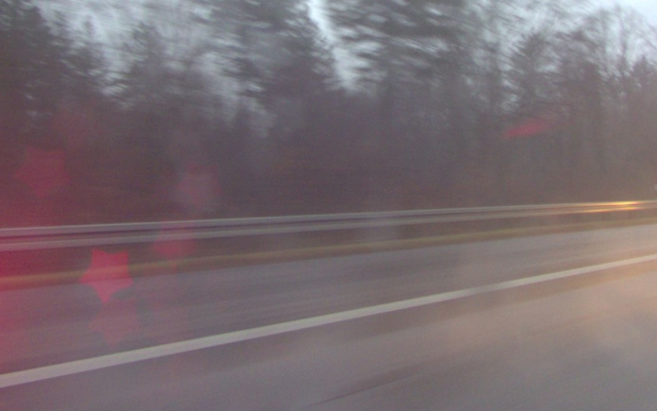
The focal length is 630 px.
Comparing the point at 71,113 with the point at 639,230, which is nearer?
the point at 71,113

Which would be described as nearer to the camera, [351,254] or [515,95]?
[351,254]

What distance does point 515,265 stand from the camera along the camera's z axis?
10.8m

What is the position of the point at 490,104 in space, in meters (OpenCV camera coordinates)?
(13.05, -7.85, 50.63)

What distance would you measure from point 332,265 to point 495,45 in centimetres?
4092

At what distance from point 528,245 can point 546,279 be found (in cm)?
452

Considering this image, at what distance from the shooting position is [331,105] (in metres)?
24.3

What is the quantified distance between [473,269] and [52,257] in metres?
8.52

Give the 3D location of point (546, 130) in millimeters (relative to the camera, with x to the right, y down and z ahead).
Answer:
(17777, -5926, 51553)

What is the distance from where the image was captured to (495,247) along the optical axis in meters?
13.4

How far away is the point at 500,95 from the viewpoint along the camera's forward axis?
1674 inches

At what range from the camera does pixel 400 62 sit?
3836cm

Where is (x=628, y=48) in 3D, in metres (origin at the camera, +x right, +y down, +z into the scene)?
(34.41, -17.29, 72.28)

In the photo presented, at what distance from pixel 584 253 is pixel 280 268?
6.26m

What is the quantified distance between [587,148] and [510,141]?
1648 cm

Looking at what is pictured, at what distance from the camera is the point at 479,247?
13558 mm

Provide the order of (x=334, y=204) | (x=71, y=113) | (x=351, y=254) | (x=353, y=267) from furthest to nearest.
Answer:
(x=334, y=204) > (x=71, y=113) > (x=351, y=254) > (x=353, y=267)

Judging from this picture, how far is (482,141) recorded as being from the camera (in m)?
47.3

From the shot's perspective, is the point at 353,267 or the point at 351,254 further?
the point at 351,254

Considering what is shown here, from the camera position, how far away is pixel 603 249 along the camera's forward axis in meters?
13.2

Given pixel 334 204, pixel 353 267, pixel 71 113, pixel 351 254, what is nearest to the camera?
pixel 353 267

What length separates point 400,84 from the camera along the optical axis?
37.0 meters

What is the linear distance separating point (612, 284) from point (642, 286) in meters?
0.38
